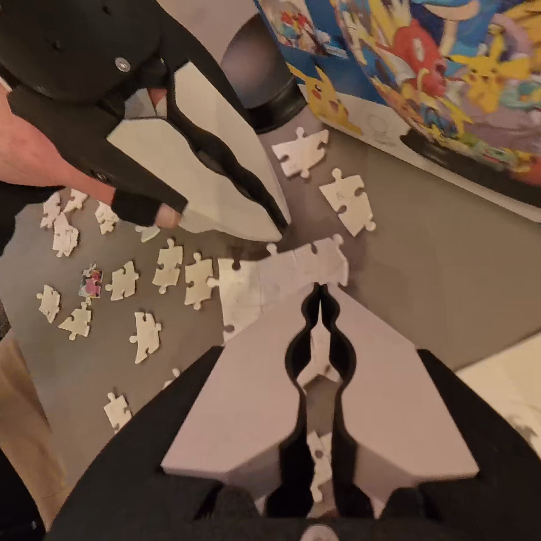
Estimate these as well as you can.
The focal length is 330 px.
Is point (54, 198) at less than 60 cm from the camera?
yes
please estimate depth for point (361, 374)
Roughly 8.0 cm.
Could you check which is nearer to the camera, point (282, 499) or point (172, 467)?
Going with point (172, 467).
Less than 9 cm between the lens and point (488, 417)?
yes
